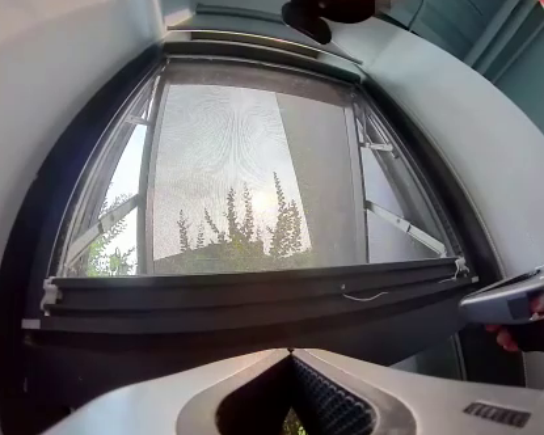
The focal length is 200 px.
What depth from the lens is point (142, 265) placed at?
46.7 centimetres

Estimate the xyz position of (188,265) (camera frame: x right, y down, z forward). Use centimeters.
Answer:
(-22.9, 12.4, 51.4)

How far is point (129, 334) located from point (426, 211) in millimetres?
577

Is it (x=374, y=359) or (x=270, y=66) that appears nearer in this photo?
(x=374, y=359)

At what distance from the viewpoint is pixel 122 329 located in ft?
0.476

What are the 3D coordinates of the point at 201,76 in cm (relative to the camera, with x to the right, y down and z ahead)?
(-23.5, -46.3, 59.1)

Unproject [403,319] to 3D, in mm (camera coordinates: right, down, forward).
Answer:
(172, 130, 206)

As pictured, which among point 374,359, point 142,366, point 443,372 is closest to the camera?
point 142,366

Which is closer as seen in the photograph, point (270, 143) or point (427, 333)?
point (427, 333)

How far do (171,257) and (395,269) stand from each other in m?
0.521

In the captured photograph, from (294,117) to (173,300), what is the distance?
675 millimetres

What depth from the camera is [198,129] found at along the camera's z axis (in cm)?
58.3

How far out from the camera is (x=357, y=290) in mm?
210

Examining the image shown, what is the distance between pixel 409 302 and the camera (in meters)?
0.215

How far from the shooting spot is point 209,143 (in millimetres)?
583

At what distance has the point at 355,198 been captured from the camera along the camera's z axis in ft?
2.131

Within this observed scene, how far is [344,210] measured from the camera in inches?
25.79

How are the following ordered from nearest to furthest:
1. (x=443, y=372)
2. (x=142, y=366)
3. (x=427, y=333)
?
(x=142, y=366) < (x=427, y=333) < (x=443, y=372)

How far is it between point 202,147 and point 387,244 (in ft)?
2.064

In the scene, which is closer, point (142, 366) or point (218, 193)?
point (142, 366)

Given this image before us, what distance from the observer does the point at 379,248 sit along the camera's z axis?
0.578 meters

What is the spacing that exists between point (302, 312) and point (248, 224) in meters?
0.405

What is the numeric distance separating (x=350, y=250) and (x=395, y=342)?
0.460 m
